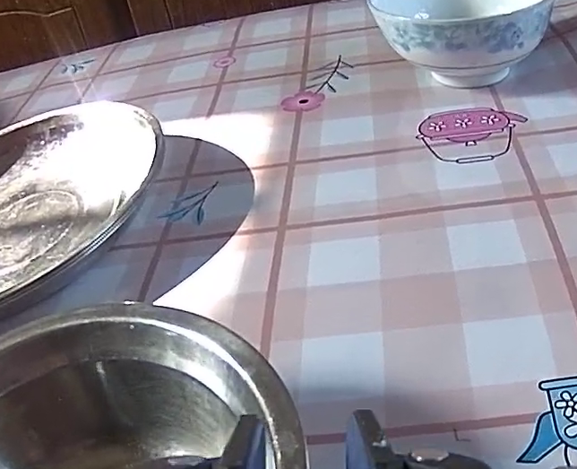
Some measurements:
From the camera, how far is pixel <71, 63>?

The distance from the camera to pixel <71, 63> is 66 cm.

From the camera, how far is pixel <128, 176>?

The distance from the camera to pixel <128, 176> is 41 cm.

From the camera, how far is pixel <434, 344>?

The distance from the camera to pixel <434, 344> is 27 cm.

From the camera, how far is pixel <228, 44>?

The distance from the camera to pixel <228, 44> is 59 cm.

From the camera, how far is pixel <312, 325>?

The distance from the camera to pixel <312, 325> is 29 cm.

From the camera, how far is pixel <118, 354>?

The distance from the camera to pixel <118, 354> is 21 cm.

